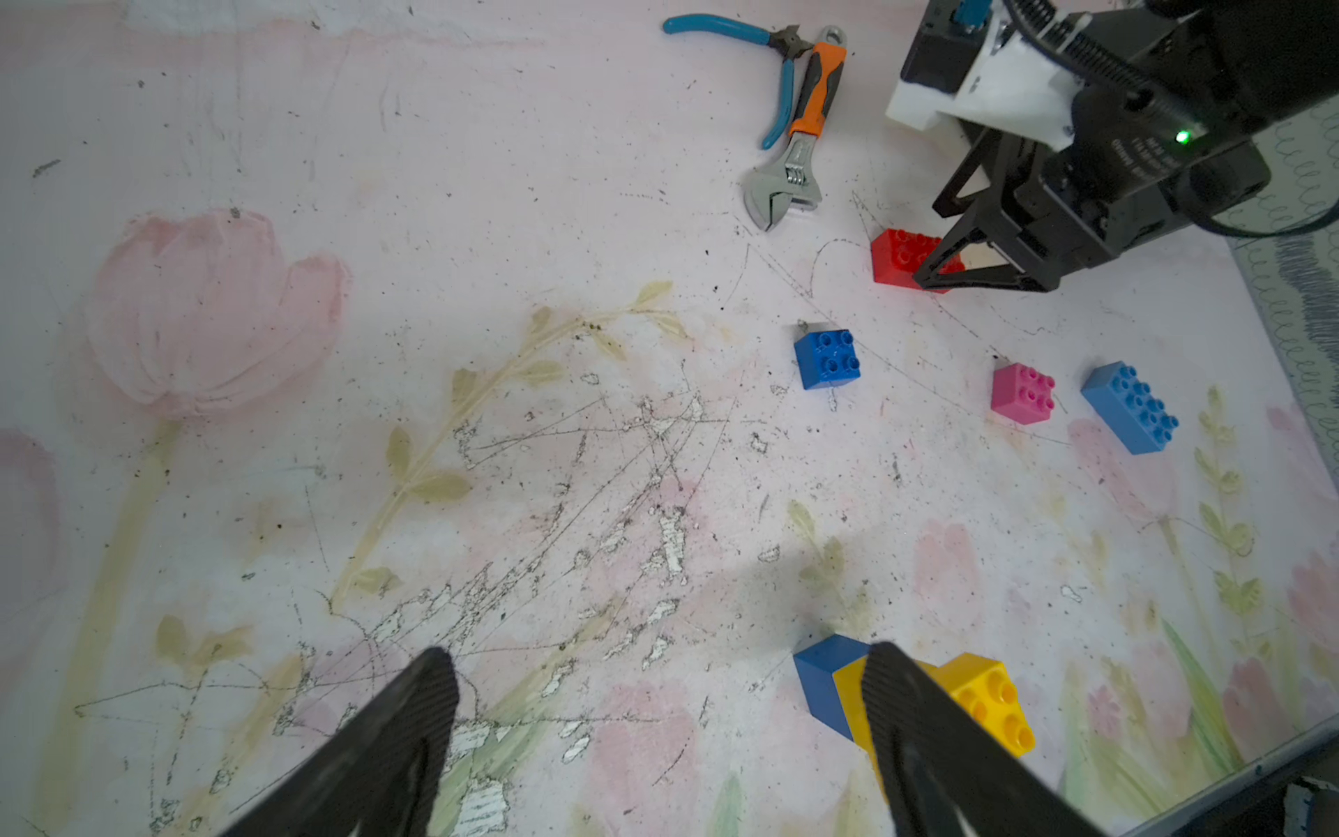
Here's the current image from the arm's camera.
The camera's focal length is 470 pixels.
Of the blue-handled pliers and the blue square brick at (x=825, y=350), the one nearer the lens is the blue square brick.
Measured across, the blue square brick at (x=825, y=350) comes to 4 centimeters.
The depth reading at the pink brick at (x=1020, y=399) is 34 centimeters.
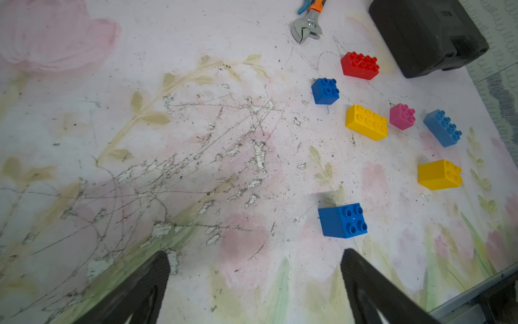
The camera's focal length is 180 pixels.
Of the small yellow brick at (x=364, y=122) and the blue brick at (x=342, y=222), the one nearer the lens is the blue brick.
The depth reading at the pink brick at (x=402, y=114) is 32 centimeters.
